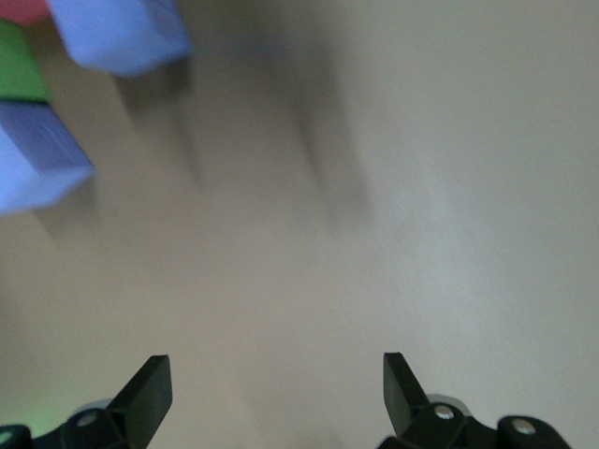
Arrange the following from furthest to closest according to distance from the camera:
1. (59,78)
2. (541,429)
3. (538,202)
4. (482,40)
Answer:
(59,78)
(538,202)
(482,40)
(541,429)

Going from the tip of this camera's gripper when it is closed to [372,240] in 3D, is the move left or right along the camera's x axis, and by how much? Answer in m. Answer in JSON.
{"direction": "right", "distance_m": 0.068}

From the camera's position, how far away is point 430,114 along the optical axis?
0.265 metres

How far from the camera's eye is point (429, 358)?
315 millimetres

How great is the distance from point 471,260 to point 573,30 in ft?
0.564

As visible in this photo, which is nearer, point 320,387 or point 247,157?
point 247,157

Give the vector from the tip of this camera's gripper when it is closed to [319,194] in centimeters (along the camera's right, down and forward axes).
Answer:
(2.5, -8.5, 12.7)

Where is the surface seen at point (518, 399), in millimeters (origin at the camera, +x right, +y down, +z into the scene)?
(189, 152, 314)

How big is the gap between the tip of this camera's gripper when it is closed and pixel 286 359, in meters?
0.183

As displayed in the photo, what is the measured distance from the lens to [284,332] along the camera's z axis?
32.8 centimetres

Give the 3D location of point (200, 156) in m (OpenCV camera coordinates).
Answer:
(-0.082, -0.056, 0.294)

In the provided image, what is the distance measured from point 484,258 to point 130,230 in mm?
301

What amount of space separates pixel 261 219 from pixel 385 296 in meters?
0.123

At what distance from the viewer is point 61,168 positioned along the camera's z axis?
28.9cm

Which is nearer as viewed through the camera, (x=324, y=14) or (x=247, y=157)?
(x=324, y=14)

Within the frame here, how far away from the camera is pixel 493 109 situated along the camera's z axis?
25.9 centimetres

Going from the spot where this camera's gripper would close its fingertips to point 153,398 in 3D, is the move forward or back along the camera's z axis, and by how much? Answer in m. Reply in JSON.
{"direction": "back", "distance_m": 0.033}

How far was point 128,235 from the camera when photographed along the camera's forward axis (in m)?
0.324

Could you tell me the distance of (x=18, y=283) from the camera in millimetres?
354

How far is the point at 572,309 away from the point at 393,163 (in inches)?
7.35

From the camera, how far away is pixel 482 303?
29.6 centimetres

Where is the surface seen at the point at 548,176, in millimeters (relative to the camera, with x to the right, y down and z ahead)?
(183, -37, 265)

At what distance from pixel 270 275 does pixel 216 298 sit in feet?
0.187

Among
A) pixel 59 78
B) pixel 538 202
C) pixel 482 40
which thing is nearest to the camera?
pixel 482 40

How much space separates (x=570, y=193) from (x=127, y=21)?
0.327 meters

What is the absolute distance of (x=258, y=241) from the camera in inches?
12.15

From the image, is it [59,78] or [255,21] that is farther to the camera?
[59,78]
